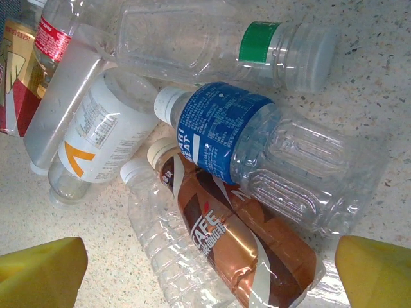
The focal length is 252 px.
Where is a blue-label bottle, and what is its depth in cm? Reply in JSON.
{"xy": [218, 131], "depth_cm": 15.2}
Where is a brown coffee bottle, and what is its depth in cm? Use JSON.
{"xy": [238, 251], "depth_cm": 15.4}
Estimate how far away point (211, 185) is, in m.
0.185
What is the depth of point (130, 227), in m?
0.295
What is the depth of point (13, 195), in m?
0.464
